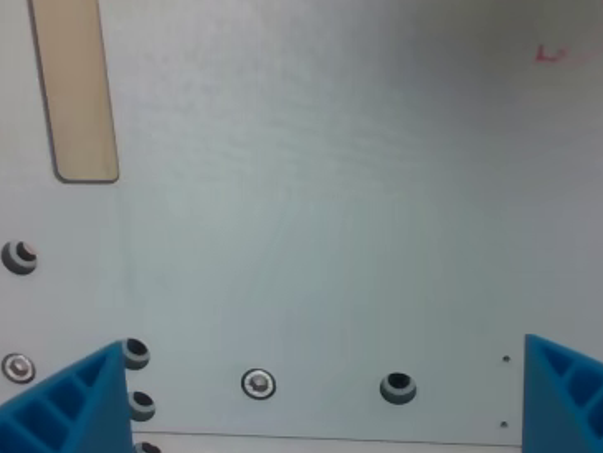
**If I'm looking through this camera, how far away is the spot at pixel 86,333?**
Roughly 58.0 cm from the viewpoint.

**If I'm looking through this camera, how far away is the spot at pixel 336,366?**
Roughly 56.6 cm from the viewpoint.

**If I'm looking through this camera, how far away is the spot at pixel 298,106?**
Roughly 50.9 cm from the viewpoint.

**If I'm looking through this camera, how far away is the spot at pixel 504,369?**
Roughly 55.1 cm from the viewpoint.

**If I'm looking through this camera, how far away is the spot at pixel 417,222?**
Roughly 52.4 cm from the viewpoint.

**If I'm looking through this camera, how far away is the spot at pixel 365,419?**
Roughly 57.7 cm from the viewpoint.

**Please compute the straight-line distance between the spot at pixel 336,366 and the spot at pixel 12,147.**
Looks like 21.3 cm.

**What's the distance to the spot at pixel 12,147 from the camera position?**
Looks like 53.9 cm.

